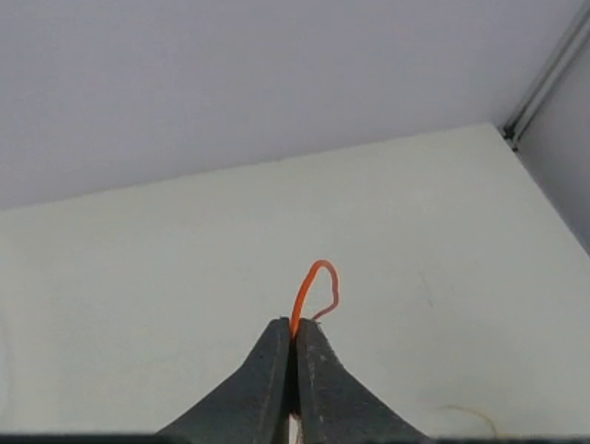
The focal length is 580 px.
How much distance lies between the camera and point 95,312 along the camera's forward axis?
67.8 centimetres

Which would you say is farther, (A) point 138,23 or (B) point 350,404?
(A) point 138,23

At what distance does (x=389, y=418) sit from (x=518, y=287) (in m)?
0.808

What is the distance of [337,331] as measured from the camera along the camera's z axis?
716 millimetres

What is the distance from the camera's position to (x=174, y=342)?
0.675 metres

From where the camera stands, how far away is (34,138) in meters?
0.668

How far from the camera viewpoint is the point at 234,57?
69.0cm

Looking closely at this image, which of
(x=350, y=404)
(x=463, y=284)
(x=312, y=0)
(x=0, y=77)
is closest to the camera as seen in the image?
(x=350, y=404)

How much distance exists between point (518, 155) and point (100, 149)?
0.742 m

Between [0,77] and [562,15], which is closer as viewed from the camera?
[0,77]

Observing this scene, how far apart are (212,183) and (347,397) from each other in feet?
2.474

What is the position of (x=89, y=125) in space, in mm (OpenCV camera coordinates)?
(-245, -112, 686)

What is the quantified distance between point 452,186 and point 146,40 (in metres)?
0.521

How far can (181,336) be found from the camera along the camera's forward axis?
26.78 inches

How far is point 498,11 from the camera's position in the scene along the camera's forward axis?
0.802m

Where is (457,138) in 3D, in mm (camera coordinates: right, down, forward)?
(268, -138, 994)

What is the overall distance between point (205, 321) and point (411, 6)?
46.3 cm

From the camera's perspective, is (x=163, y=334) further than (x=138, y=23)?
Yes

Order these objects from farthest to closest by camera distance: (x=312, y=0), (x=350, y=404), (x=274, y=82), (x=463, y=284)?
1. (x=463, y=284)
2. (x=274, y=82)
3. (x=312, y=0)
4. (x=350, y=404)

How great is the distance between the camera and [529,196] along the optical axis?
3.113ft

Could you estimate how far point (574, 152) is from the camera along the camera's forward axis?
973mm

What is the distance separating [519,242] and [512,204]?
7.6cm

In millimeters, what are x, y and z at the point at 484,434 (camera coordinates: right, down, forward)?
(224, 255, 680)
